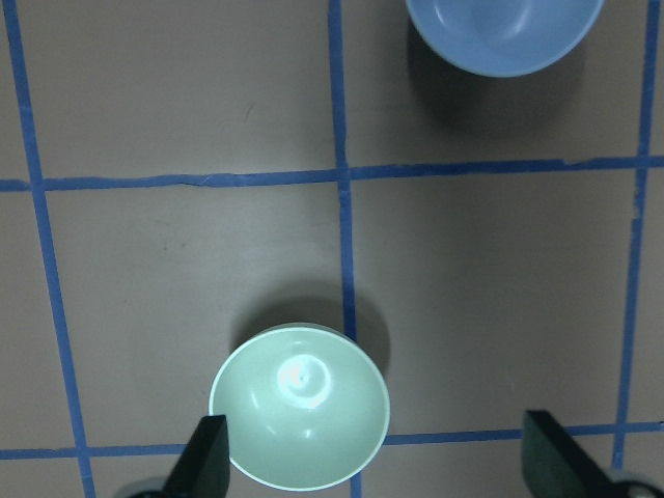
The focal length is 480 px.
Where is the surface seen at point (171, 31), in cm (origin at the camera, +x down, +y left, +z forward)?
(-16.3, 12.1, 35.7)

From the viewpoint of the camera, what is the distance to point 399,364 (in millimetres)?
418

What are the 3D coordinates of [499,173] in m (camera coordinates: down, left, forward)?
(-0.062, -0.132, 0.384)

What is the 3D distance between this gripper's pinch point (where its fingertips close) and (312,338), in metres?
0.240

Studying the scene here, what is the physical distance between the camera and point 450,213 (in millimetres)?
390

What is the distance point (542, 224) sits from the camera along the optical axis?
0.394 meters

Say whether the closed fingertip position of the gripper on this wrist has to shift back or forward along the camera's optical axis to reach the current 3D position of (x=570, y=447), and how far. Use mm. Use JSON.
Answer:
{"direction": "back", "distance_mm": 40}

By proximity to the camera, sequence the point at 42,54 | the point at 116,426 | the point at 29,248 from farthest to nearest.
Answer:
the point at 116,426 > the point at 29,248 > the point at 42,54

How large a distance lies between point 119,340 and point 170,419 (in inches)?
3.27

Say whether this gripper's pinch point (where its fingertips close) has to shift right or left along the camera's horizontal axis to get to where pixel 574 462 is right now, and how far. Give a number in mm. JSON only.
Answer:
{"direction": "right", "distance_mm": 45}

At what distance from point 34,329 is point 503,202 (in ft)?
1.322

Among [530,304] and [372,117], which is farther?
[530,304]

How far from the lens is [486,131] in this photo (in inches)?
14.84

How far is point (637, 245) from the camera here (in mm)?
400

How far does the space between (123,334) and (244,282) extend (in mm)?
112

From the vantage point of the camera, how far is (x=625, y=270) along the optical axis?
0.404m

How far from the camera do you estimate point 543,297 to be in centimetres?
40.8

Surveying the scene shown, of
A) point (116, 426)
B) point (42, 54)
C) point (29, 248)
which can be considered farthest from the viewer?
point (116, 426)

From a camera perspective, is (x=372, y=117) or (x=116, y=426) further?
(x=116, y=426)

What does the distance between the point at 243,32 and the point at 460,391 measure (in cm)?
34.4

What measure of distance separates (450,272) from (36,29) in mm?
369

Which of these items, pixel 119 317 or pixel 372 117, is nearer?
pixel 372 117

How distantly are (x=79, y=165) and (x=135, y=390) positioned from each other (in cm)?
19.4

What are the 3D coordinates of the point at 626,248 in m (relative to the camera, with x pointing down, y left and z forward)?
(-0.002, -0.243, 0.400)

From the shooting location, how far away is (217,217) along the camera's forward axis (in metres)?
0.387

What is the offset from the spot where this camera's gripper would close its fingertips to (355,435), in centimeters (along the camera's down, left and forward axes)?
(9.2, -0.4, 22.9)

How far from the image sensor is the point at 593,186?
15.28 inches
